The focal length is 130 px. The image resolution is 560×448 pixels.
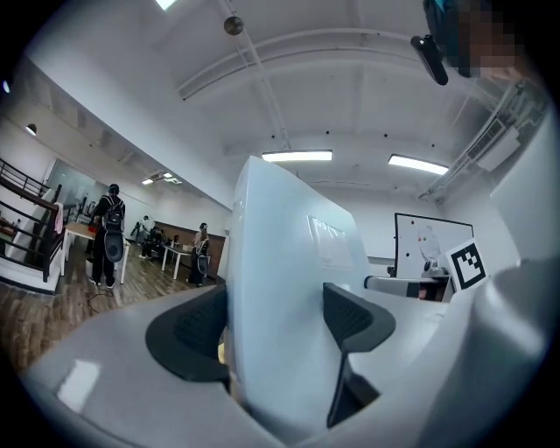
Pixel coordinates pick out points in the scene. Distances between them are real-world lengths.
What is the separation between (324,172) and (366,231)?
6.162 feet

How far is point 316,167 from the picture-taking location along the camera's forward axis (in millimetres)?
3197

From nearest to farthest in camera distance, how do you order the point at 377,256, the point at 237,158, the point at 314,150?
1. the point at 314,150
2. the point at 377,256
3. the point at 237,158

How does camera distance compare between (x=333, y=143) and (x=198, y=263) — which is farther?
(x=198, y=263)

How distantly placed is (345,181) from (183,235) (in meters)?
5.95

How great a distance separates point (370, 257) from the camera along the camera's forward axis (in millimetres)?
2767

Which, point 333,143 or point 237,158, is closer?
point 333,143

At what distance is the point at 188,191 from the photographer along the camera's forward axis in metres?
5.21

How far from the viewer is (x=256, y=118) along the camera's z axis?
2.17m

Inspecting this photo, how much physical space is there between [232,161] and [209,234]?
2.58 metres

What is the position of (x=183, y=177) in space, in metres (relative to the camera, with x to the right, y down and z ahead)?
(-1.775, -0.849, 2.106)

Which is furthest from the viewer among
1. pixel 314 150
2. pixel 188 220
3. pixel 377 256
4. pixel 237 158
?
pixel 188 220

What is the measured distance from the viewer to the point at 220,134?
2.65 meters

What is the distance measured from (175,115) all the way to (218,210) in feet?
10.64

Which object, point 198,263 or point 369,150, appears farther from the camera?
point 198,263

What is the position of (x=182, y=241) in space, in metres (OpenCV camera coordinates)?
(-3.791, 0.757, 4.568)

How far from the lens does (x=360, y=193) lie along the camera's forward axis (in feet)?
10.51

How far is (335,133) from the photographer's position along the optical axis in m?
2.15

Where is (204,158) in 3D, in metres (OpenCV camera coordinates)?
(-1.588, -1.376, 2.485)

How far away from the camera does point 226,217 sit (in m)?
4.30

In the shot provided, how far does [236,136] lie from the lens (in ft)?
8.76

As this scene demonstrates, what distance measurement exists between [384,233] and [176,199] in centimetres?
806.8

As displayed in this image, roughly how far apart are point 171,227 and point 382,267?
7.79 metres
